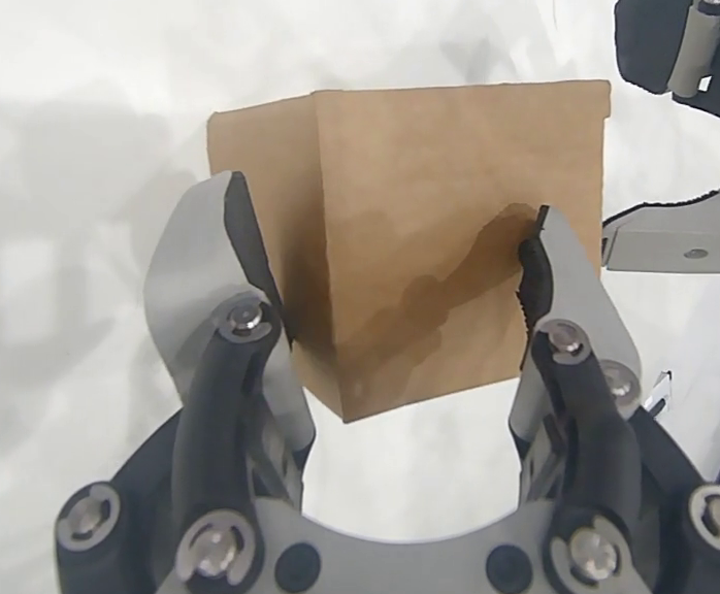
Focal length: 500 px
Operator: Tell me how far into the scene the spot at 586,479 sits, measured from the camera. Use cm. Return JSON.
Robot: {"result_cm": 7.0}
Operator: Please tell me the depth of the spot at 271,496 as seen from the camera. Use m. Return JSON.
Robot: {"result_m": 0.080}
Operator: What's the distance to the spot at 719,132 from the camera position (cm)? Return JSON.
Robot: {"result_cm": 38.9}
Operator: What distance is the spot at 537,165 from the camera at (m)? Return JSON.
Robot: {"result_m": 0.123}
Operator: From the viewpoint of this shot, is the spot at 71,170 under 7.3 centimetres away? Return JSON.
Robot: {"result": false}
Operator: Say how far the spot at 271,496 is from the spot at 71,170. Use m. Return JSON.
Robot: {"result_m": 0.122}
